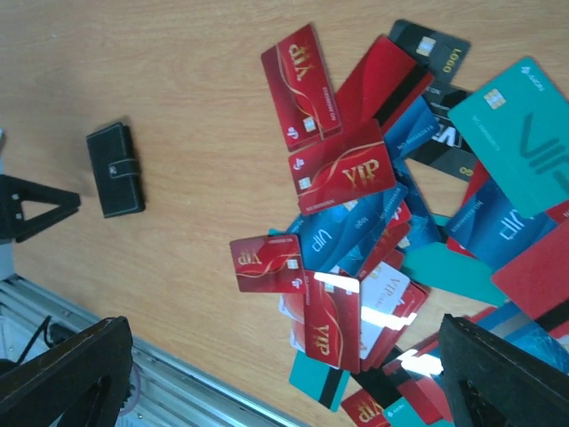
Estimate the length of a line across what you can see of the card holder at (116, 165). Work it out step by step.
Actual size ≈ 10.4 cm
Opposite edges: (106, 127), (126, 213)
Apparent size = √((126 − 106)² + (213 − 127)²) = 88 px
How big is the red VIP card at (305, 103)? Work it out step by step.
Actual size ≈ 8.9 cm
Opposite edges: (285, 39), (317, 141)
Apparent size = √((317 − 285)² + (141 − 39)²) = 107 px
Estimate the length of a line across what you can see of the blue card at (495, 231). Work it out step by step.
Actual size ≈ 4.0 cm
Opposite edges: (476, 256), (514, 208)
Apparent size = √((514 − 476)² + (256 − 208)²) = 61 px
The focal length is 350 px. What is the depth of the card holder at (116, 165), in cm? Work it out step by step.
Depth = focal length × actual size ÷ apparent size = 350 × 10.4 ÷ 88 = 41.4 cm
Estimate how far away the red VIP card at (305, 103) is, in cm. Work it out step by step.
Depth = focal length × actual size ÷ apparent size = 350 × 8.9 ÷ 107 = 29.1 cm
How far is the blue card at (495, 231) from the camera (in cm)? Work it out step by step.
Depth = focal length × actual size ÷ apparent size = 350 × 4.0 ÷ 61 = 23.0 cm
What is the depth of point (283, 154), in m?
0.310
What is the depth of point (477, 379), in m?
0.075
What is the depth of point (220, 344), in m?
0.390
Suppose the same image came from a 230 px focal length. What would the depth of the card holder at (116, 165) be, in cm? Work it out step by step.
Depth = focal length × actual size ÷ apparent size = 230 × 10.4 ÷ 88 = 27.2 cm
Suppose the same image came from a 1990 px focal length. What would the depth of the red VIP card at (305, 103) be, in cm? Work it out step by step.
Depth = focal length × actual size ÷ apparent size = 1990 × 8.9 ÷ 107 = 165.5 cm
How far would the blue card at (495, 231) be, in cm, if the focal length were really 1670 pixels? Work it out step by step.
Depth = focal length × actual size ÷ apparent size = 1670 × 4.0 ÷ 61 = 109.5 cm
